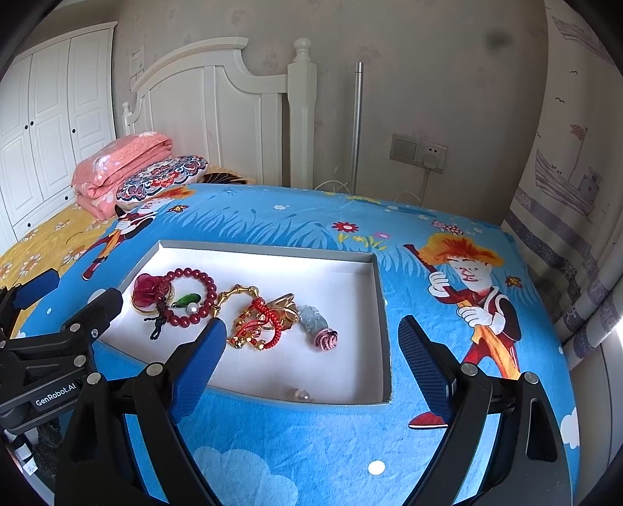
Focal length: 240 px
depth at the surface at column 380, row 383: 0.169 meters
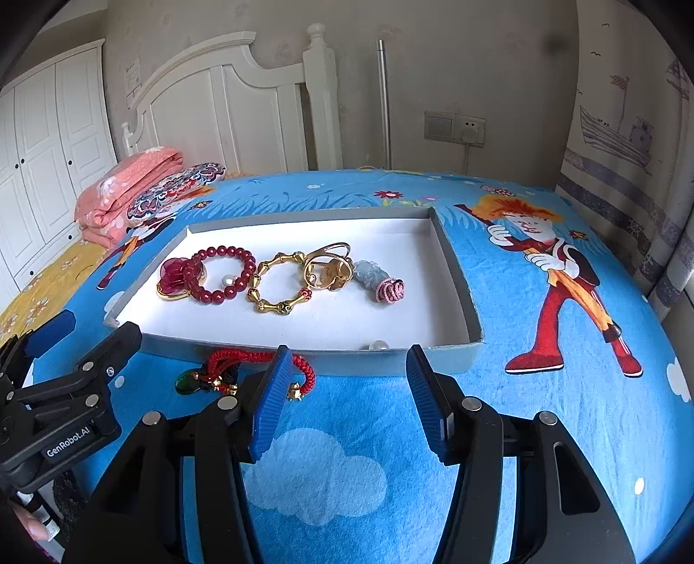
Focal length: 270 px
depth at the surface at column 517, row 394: 0.134 meters
